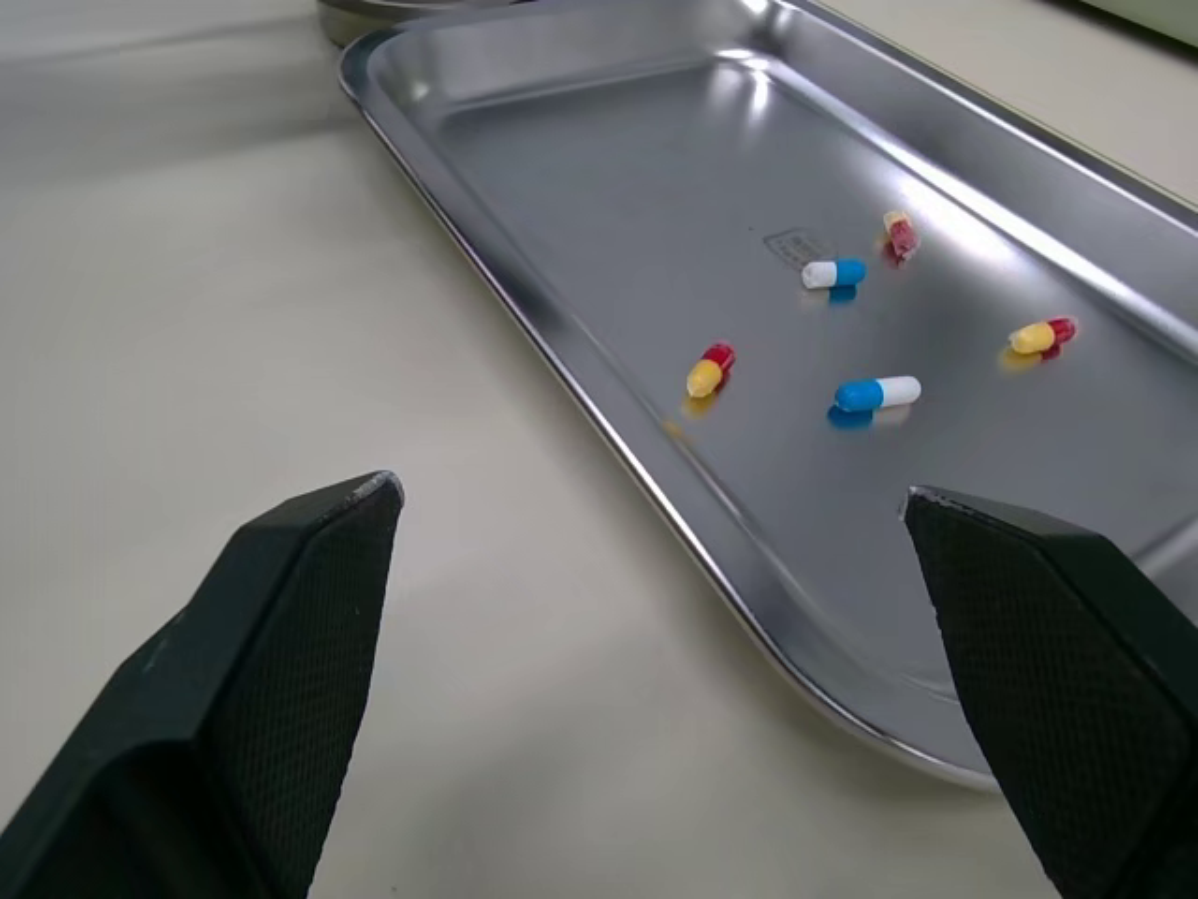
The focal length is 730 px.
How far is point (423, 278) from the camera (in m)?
0.206
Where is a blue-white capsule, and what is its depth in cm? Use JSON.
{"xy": [884, 392], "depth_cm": 18.8}
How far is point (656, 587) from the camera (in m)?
0.149
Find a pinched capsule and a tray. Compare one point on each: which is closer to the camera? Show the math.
Pinched capsule: pixel (1054, 332), depth ~ 21.0 cm
Tray: pixel (639, 163), depth ~ 26.2 cm
Compare the depths: 21.0 < 26.2
Answer: pinched capsule
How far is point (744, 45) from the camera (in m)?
0.316
